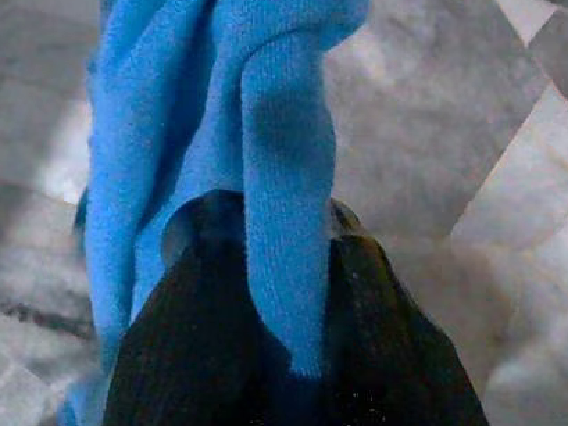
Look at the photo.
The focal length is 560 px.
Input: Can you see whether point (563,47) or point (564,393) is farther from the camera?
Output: Point (563,47).
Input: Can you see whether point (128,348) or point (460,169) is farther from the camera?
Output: Point (460,169).
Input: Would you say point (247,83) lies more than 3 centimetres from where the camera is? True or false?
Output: True.
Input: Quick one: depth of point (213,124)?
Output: 8.6 centimetres.
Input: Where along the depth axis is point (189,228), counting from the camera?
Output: 8.0 centimetres.
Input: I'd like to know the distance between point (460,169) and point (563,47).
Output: 29.9 centimetres.
